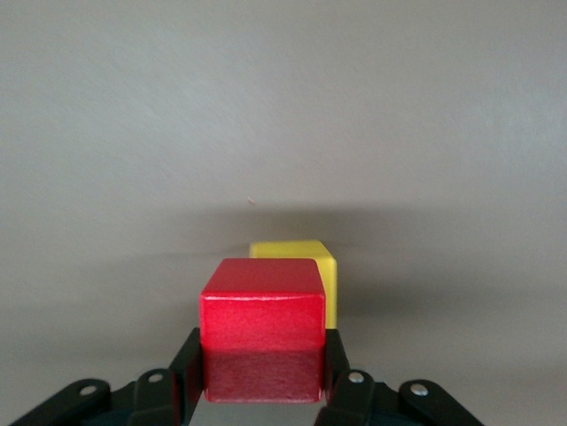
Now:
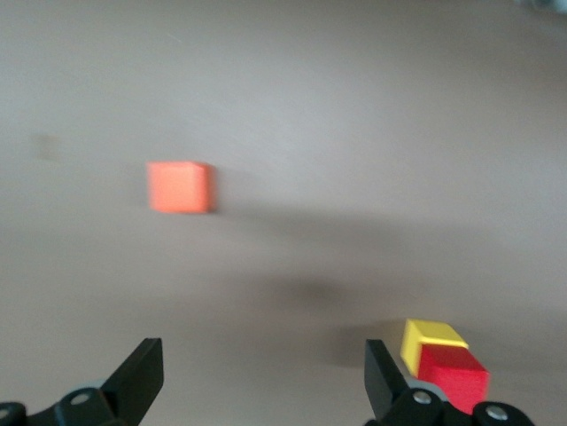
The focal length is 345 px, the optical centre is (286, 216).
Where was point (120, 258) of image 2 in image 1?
out of view
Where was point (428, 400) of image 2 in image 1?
on the gripper
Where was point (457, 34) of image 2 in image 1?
out of view
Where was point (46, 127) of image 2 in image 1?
out of view
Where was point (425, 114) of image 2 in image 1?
out of view
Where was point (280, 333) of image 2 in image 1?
[31, 313]
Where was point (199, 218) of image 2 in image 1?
out of view
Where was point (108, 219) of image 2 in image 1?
out of view
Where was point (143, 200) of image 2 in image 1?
out of view
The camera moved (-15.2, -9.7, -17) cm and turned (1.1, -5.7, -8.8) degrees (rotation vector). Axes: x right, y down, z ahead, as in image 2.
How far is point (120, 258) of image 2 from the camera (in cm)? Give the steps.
Same point in image 1: out of view, so can't triangulate
Estimated depth ≈ 41.2 cm
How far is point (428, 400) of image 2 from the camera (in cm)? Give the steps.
Same point in image 1: it moves with the camera, so can't triangulate
Estimated depth ≈ 10.2 cm
